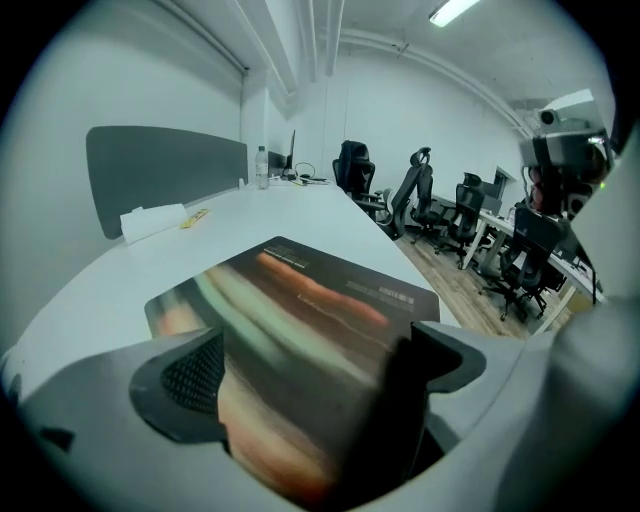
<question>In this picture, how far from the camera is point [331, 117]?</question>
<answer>The depth is 1704 millimetres.</answer>
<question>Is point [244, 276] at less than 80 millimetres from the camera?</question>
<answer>No.</answer>
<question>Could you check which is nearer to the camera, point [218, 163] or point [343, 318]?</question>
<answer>Point [343, 318] is closer to the camera.</answer>
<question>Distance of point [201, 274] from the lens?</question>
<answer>It's about 145 millimetres away.</answer>
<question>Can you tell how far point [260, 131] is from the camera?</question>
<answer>Looks like 1012 millimetres.</answer>
